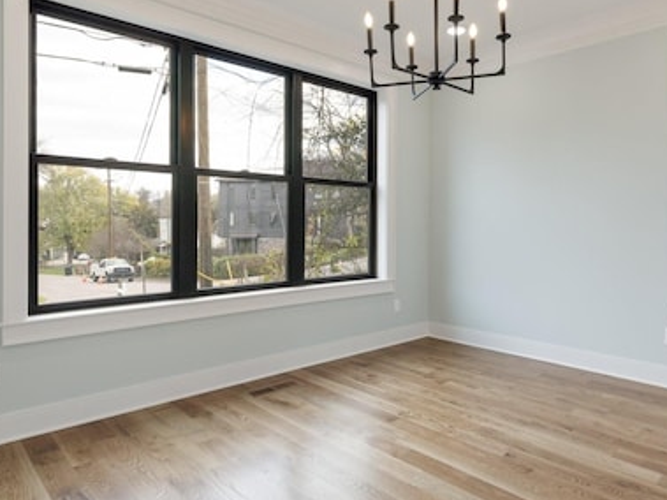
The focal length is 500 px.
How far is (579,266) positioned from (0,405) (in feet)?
12.9

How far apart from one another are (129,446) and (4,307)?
3.23 ft

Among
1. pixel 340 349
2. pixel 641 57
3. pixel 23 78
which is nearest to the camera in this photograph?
pixel 23 78

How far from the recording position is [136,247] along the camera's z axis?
3426 millimetres

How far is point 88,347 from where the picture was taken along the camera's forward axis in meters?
3.13

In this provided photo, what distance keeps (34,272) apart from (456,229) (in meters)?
3.45

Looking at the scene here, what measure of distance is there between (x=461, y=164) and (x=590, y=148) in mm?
1260

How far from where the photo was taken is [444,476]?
231 cm

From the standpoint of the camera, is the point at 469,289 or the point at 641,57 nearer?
the point at 641,57

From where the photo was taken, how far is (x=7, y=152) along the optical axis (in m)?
2.81

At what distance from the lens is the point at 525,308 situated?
4.25 m

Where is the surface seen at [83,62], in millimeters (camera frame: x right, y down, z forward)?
(-1517, -1158, 3218)

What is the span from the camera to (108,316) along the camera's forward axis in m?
3.17

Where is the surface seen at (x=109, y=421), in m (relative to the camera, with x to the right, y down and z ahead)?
(-1.30, 1.01, 3.12)

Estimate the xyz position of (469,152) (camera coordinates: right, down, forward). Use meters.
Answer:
(1.32, -0.94, 4.67)

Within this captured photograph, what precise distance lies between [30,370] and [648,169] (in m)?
4.18

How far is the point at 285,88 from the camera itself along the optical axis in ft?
13.7

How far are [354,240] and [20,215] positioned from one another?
268 centimetres

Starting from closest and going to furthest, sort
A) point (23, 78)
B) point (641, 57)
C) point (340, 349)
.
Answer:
point (23, 78)
point (641, 57)
point (340, 349)

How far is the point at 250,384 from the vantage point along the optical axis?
3.74 metres

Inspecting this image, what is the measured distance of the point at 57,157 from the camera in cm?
308

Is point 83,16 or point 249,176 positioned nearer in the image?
point 83,16
